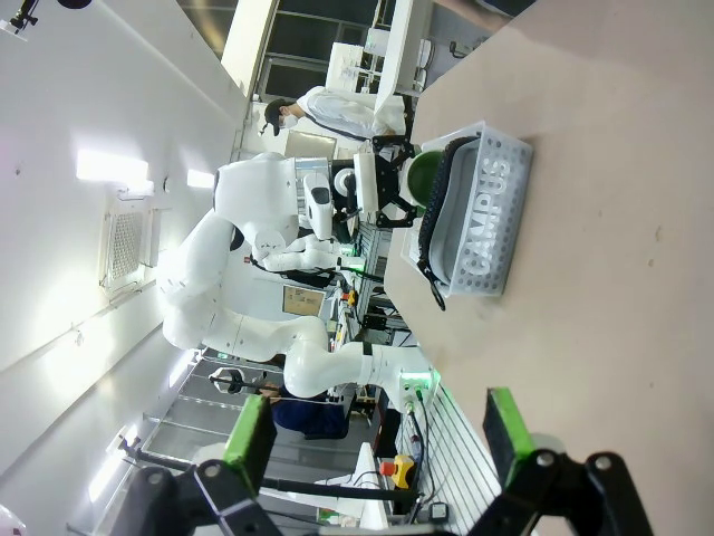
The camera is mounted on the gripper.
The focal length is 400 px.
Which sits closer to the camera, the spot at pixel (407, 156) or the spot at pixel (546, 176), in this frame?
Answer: The spot at pixel (546, 176)
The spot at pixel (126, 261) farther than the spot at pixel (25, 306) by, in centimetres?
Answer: About 115 cm
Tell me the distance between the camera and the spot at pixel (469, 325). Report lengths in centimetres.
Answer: About 57 cm
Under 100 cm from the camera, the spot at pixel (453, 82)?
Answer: Yes
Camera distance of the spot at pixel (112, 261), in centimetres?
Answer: About 256 cm
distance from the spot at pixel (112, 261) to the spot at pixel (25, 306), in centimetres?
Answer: About 97 cm
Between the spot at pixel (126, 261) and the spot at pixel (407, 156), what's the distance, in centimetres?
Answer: About 288 cm
